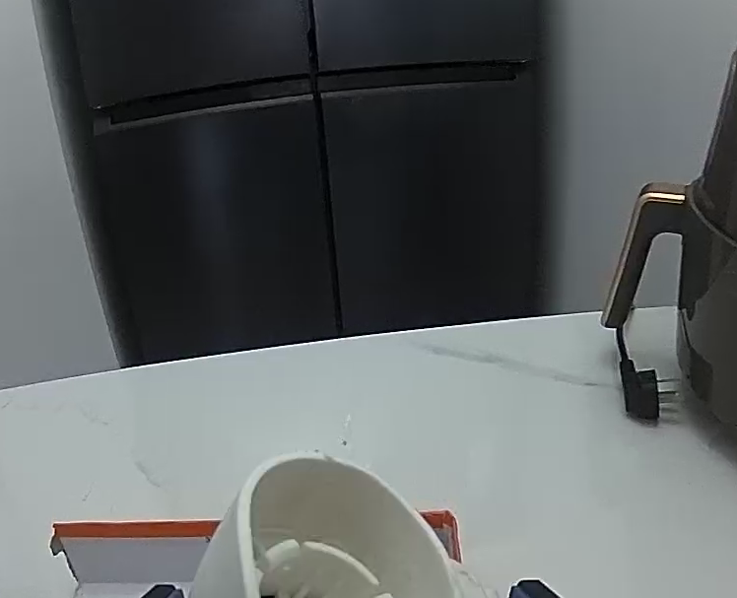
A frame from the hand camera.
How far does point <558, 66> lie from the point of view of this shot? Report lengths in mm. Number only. 1341
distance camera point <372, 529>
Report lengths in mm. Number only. 124
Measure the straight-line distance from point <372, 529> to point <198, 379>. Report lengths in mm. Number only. 492
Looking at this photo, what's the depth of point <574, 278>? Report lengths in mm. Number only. 1441
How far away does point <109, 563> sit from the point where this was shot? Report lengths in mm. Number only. 389
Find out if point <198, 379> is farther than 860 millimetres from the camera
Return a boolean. False
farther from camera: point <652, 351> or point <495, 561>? point <652, 351>
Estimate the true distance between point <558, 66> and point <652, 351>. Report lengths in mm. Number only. 923
